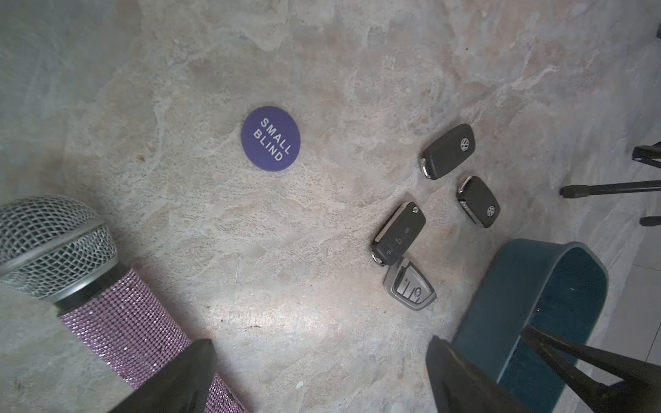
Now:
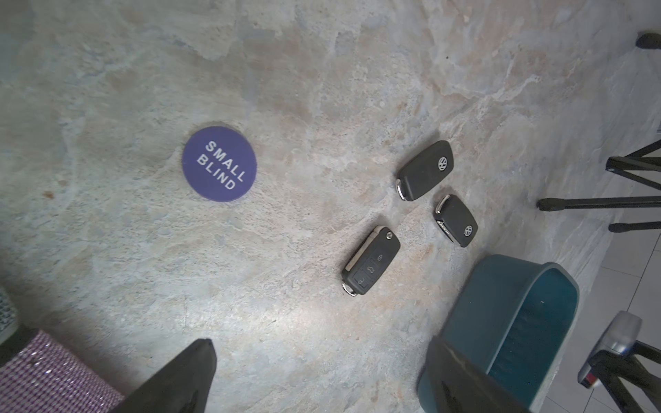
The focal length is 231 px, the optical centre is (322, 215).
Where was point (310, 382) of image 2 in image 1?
[341, 350]
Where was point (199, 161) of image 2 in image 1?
[255, 135]
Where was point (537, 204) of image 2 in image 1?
[560, 192]
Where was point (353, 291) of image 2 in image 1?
[382, 262]
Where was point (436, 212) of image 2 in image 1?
[459, 192]
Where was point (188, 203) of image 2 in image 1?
[244, 171]
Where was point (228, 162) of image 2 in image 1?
[278, 137]
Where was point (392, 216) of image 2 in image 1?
[417, 194]
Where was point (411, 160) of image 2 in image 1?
[435, 141]
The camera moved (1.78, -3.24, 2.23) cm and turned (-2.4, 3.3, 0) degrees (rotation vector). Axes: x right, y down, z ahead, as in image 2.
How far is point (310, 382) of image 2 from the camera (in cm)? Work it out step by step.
In image 1: (341, 350)
Lens distortion: small, but non-square pixels can throw off triangulation
Estimated depth ≈ 23.1 cm
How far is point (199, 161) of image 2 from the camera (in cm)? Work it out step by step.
In image 1: (255, 135)
Lens distortion: small
With the camera's turn undone = (255, 135) rotated by (2.4, -3.3, 0) degrees = (239, 122)
Shift in x = 239 − 199 = 40 px
Pixels from centre = 239 − 322 = -83 px
Depth = (focal length × move right − pixels from centre × move ahead) / shift = (231 × 1.78 − (-83) × 2.23) / 40 = (411.18 − (-185.09)) / 40 = 596.27 / 40 = 14.9 cm
